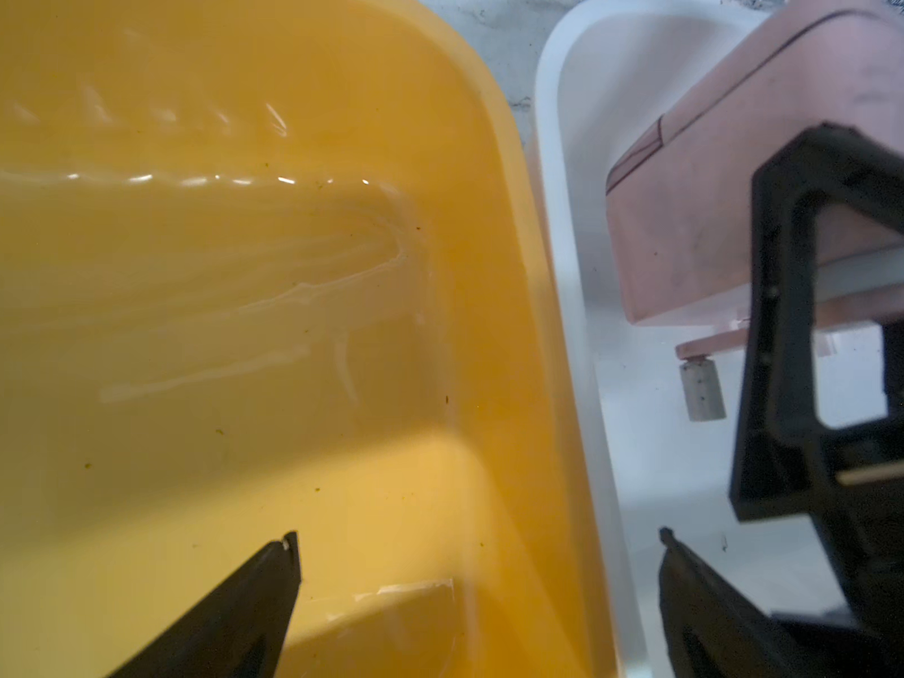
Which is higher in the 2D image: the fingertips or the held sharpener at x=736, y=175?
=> The held sharpener at x=736, y=175.
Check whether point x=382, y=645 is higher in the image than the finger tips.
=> Nope.
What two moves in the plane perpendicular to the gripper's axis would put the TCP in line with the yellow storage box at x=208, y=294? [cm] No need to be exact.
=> 10 left, 4 up
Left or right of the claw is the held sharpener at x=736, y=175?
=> right
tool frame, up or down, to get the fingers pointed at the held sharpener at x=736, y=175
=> up
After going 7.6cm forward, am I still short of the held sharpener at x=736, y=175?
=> Nope.
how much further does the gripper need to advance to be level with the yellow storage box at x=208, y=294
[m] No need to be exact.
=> 0.07
